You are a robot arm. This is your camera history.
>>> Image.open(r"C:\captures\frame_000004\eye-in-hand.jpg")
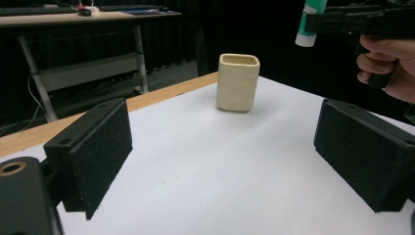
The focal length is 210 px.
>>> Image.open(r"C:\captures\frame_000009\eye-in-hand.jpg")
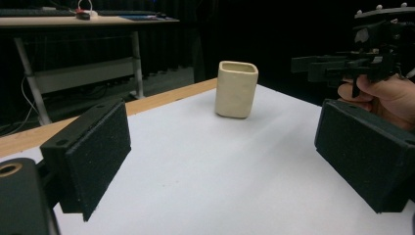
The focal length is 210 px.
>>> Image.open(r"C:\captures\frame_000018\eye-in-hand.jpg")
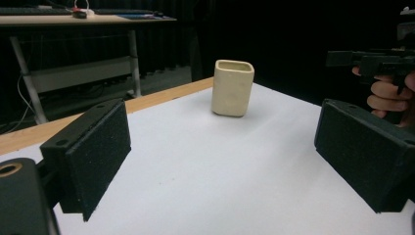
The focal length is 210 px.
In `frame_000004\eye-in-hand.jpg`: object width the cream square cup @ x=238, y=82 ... 7.9 centimeters.
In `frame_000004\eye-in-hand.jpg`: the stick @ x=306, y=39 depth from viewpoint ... 28.5 centimeters.
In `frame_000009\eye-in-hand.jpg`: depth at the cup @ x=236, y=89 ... 44.0 centimeters.
